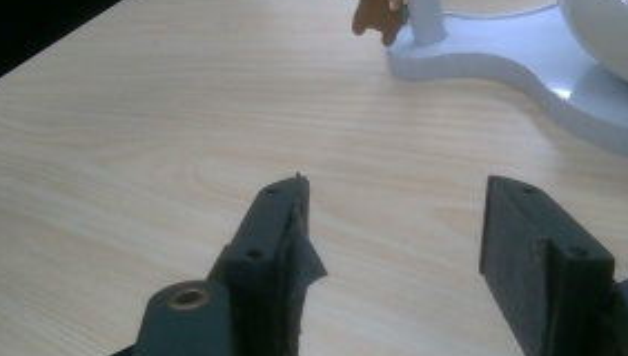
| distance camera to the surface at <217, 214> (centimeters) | 25.4 |
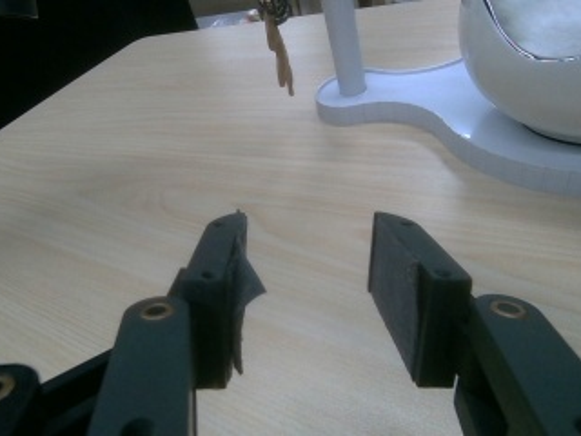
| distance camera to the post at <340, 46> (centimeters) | 27.1 |
